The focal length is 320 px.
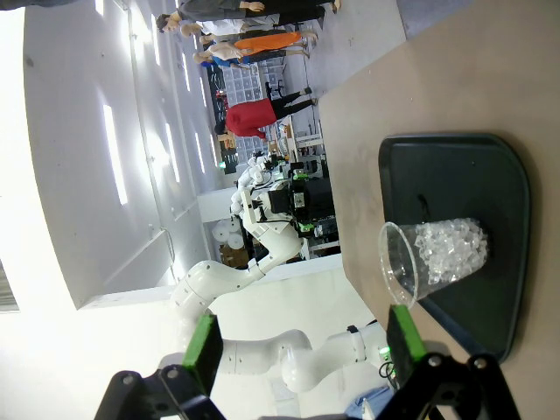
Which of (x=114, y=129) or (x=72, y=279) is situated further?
(x=114, y=129)

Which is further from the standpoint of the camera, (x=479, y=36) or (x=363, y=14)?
(x=363, y=14)

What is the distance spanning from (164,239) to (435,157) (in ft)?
13.289

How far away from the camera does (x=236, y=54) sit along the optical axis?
3.601 m

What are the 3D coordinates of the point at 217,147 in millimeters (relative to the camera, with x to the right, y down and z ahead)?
(-1392, -1592, 6716)

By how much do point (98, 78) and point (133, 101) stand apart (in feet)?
2.743

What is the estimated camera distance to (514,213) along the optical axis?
0.786ft

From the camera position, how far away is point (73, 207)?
215.5 centimetres

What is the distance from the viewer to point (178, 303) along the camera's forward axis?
0.810 meters

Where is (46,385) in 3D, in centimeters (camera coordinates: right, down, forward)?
(-221.4, 157.2, 206.7)

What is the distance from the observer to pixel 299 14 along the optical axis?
296.3 centimetres

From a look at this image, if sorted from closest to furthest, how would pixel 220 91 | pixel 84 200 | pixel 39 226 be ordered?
pixel 39 226 < pixel 84 200 < pixel 220 91

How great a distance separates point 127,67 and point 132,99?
1.407 ft

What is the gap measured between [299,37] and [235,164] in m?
3.508

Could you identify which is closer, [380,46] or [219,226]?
[380,46]

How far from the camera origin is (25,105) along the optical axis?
1604mm

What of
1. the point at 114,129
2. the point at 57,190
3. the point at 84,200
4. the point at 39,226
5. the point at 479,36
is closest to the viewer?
the point at 479,36

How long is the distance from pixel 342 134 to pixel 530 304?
61.4cm

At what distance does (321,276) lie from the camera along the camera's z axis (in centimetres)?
191.4

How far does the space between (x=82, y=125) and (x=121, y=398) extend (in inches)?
119.29

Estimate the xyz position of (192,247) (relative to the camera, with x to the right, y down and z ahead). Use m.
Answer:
(-1.459, 0.461, 5.081)

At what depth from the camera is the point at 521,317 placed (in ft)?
0.787

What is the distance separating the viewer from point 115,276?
2.632 metres
